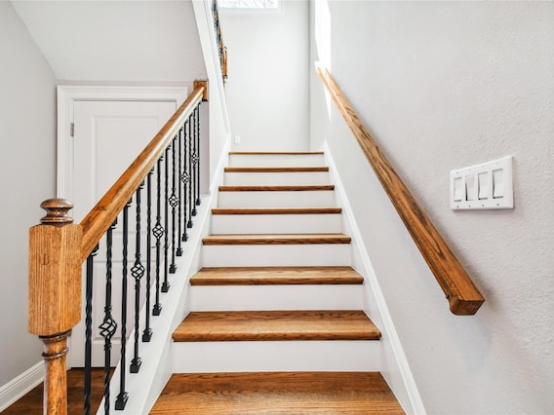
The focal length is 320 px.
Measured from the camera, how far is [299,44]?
4483 millimetres

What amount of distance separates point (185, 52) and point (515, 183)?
2.14m

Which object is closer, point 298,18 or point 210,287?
point 210,287

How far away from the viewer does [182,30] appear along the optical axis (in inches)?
81.9

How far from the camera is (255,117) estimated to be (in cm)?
453

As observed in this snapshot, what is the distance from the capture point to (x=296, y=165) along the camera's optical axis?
3033mm

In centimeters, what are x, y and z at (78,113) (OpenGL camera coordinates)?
(-147, 70, -240)

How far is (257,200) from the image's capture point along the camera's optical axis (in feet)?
8.09

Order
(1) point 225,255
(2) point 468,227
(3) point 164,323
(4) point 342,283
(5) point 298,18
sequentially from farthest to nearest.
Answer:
(5) point 298,18, (1) point 225,255, (4) point 342,283, (3) point 164,323, (2) point 468,227

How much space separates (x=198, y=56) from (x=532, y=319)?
229 centimetres

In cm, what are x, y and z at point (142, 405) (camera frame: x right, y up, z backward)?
(-47, -69, -114)

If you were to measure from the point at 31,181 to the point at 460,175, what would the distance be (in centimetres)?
251

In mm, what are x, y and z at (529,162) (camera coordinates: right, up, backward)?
(506, 91, -649)

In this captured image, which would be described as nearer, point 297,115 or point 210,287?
point 210,287

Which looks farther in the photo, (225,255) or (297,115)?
(297,115)

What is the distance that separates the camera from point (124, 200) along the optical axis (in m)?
1.06

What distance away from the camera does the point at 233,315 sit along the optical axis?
1.64m

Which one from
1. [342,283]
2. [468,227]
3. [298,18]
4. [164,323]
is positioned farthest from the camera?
[298,18]

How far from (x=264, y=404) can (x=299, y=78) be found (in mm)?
4161

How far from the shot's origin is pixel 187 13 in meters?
2.01

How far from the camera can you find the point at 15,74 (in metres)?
2.04

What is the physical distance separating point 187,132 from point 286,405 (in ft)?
5.76

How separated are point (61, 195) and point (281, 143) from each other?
9.24ft
